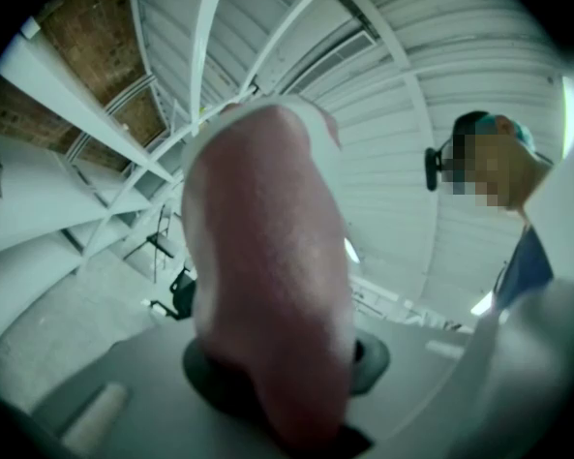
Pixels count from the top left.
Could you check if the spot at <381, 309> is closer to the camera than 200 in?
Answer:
yes
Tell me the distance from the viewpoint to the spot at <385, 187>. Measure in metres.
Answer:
1.834 m
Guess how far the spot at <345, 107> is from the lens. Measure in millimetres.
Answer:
1333 mm
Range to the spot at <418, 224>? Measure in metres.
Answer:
1.775 m
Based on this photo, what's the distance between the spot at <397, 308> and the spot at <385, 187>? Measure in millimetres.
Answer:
3458 mm
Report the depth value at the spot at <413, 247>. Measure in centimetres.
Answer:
213.0 cm
